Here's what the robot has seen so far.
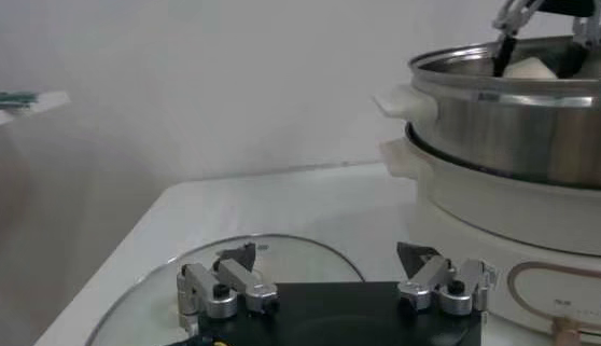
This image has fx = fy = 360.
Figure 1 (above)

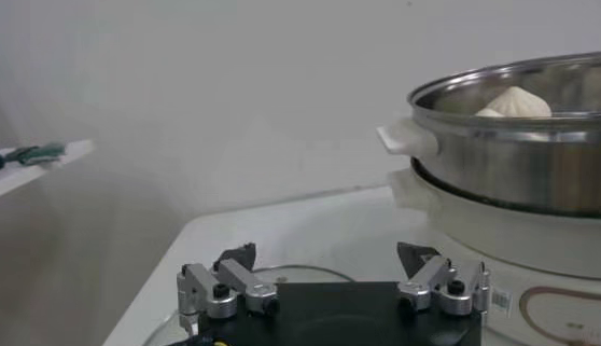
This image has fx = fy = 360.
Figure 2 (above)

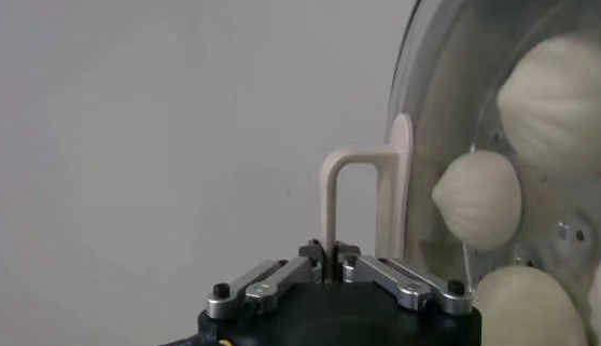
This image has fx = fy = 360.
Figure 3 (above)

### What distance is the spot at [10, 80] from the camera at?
about 48.6 centimeters

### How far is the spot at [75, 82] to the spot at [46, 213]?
about 19.6 centimeters

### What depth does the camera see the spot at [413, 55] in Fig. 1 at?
about 61.7 centimeters

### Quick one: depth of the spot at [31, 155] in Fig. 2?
about 48.4 centimeters

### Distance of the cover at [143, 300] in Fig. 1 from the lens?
about 38.8 centimeters

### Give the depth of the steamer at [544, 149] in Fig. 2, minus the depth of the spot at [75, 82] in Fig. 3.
-24.9 centimeters

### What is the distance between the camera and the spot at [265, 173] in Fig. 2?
about 70.8 centimeters

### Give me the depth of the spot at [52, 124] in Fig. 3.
about 49.9 centimeters

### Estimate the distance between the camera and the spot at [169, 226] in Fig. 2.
about 75.7 centimeters

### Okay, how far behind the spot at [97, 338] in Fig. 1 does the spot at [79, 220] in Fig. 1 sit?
about 41.6 centimeters

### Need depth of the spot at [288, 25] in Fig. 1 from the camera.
about 60.2 centimeters

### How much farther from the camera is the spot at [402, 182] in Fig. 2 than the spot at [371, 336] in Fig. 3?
24.0 centimeters

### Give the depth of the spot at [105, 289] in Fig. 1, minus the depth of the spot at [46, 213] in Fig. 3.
-9.6 centimeters

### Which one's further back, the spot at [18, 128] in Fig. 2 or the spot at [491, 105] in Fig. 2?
the spot at [18, 128] in Fig. 2

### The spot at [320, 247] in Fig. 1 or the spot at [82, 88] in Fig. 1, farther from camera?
the spot at [82, 88] in Fig. 1

